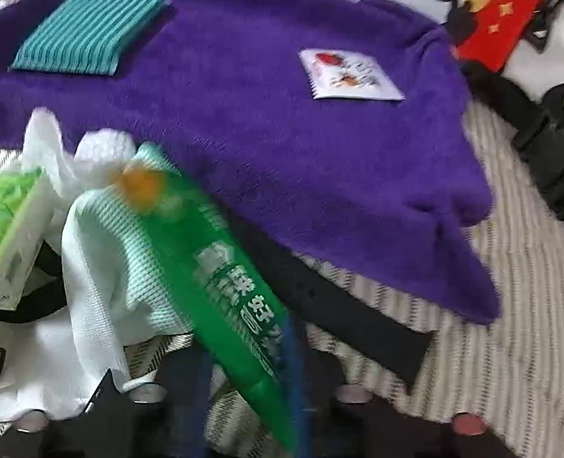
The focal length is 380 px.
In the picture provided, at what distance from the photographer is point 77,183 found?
0.121 meters

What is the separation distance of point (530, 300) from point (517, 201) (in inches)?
3.03

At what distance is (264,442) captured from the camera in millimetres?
127

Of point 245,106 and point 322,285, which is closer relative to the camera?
point 322,285

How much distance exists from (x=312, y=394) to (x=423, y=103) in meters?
0.195

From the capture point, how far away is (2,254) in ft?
0.296

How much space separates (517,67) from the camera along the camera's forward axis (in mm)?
261

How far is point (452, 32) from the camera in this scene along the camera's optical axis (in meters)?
0.268

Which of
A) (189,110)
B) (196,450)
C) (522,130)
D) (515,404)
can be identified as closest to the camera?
(196,450)

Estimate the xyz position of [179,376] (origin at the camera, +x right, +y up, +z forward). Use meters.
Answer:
(-0.024, -0.036, 0.085)

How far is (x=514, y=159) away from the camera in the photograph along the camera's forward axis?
253mm

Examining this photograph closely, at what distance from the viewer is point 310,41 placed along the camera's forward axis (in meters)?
0.274

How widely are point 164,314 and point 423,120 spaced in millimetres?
174

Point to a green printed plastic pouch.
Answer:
[224, 273]

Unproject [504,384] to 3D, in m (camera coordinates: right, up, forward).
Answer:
(0.110, -0.075, 0.153)

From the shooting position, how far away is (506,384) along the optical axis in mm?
153

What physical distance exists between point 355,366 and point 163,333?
0.258 ft

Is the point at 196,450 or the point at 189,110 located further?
the point at 189,110
